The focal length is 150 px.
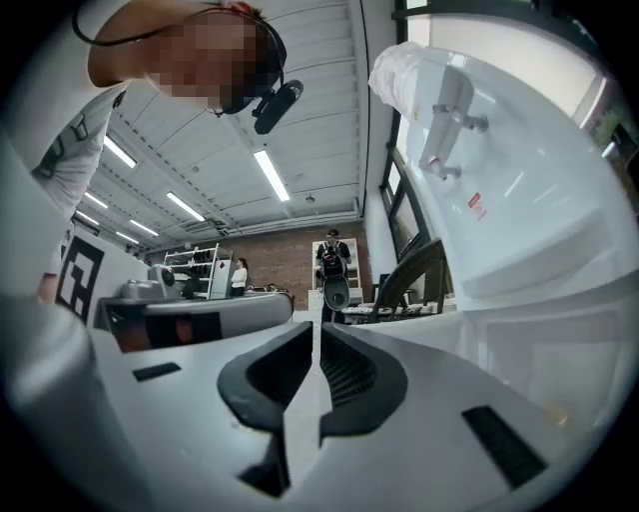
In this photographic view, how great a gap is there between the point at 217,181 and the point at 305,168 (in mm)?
1924

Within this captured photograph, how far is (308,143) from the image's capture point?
2130 millimetres

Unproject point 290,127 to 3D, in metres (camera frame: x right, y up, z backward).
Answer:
(-0.440, 1.849, -1.859)

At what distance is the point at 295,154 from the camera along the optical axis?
232.3 centimetres

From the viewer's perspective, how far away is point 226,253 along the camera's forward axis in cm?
388.1

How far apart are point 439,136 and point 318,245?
3.284 metres

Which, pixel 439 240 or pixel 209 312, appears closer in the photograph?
pixel 209 312

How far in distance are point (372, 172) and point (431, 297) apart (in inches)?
96.05

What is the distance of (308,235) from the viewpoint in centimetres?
382.4

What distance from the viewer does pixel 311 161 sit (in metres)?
2.468

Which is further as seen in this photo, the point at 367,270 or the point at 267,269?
the point at 267,269

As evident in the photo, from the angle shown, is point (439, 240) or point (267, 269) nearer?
point (439, 240)

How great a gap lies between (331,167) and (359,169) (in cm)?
51.7

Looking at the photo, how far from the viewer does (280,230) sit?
13.303 feet

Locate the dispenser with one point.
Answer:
[508,201]

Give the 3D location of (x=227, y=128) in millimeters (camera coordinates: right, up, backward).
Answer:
(-1423, 1895, -1722)

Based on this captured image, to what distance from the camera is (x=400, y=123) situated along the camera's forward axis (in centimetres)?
143.7

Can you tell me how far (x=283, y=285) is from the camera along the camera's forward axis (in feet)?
11.508
